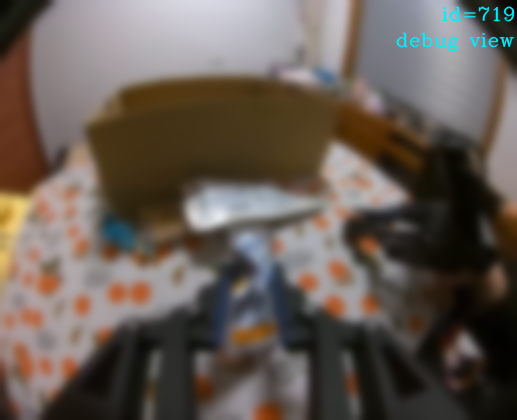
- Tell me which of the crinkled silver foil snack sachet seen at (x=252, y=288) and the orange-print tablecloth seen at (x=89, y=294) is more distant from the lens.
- The orange-print tablecloth, by depth.
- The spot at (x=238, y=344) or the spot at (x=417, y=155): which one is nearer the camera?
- The spot at (x=238, y=344) is the nearer one.
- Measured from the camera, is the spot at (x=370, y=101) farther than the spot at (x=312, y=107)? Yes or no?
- Yes.
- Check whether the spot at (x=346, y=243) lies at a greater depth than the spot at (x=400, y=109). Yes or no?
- No.
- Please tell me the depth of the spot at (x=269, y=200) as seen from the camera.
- About 9 inches.
